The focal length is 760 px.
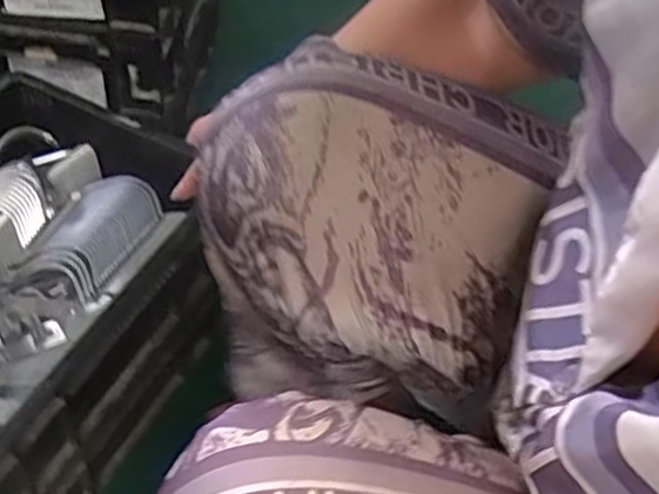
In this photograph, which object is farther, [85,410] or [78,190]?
[78,190]

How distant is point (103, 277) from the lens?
0.606 m

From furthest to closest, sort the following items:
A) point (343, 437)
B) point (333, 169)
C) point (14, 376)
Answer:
1. point (14, 376)
2. point (333, 169)
3. point (343, 437)

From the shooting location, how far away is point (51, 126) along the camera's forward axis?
667 mm

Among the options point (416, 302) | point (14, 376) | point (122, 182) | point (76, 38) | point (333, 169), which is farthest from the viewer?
point (76, 38)

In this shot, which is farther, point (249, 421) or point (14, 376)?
point (14, 376)

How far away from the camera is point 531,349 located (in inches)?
12.30

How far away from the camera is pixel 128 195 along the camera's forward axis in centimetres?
64.7

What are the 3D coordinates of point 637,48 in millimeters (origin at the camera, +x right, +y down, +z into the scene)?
(100, -65, 270)

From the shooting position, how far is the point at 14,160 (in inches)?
25.81

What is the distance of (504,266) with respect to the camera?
36.8 centimetres

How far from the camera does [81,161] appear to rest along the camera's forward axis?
67.7 cm

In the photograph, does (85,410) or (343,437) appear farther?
(85,410)

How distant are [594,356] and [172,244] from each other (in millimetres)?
366

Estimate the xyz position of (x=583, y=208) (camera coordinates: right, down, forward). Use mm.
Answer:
(97, -14, 311)

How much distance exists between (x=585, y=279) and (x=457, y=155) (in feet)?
0.265

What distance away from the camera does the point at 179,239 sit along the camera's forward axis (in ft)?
1.883

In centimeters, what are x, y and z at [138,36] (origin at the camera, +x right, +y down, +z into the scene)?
(-18.7, -20.5, 73.7)

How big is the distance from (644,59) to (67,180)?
52.0 centimetres

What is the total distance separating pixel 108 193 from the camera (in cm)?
64.9

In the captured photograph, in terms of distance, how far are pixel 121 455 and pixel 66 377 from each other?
197mm

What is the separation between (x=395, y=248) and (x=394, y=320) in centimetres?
4.5

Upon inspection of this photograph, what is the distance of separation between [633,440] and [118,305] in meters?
0.388
